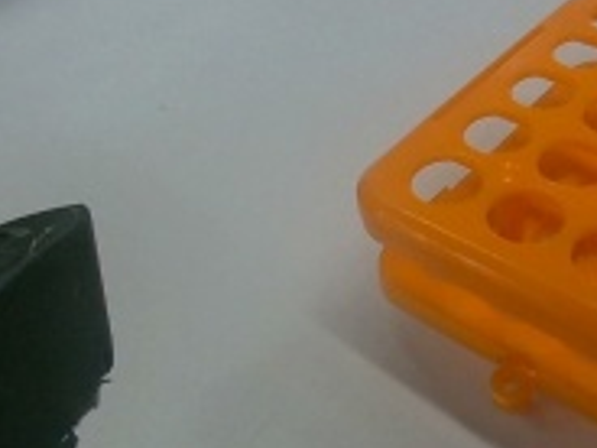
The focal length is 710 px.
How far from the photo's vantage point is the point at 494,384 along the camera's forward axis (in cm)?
16.4

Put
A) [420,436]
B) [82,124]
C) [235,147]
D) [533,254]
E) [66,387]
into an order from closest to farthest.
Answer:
[66,387], [533,254], [420,436], [235,147], [82,124]

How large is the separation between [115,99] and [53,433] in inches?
9.98

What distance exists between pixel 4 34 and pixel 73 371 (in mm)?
337

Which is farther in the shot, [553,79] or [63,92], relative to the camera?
[63,92]

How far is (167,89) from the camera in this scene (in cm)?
31.5

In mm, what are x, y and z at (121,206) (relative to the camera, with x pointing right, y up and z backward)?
(-62, 6, -265)

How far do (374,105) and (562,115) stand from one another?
0.358 feet

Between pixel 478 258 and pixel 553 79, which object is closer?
pixel 478 258

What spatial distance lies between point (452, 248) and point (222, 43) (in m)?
0.209

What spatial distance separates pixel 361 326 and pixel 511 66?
0.087 meters

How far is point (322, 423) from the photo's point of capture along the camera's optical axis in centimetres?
18.5

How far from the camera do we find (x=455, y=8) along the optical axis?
32.1 centimetres

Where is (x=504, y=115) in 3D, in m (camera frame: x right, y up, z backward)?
(0.056, 0.029, -0.185)

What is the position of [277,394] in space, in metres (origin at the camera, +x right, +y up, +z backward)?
(-0.005, -0.047, -0.194)

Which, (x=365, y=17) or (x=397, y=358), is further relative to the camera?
(x=365, y=17)

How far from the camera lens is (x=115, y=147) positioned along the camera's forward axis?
0.291 m

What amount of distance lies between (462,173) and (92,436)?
122mm

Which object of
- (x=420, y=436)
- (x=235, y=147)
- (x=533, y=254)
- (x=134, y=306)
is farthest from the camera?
(x=235, y=147)

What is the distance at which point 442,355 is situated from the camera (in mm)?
191

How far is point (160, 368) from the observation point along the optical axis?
20.9 cm

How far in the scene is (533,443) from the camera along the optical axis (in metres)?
0.168

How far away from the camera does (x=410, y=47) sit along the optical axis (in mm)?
304
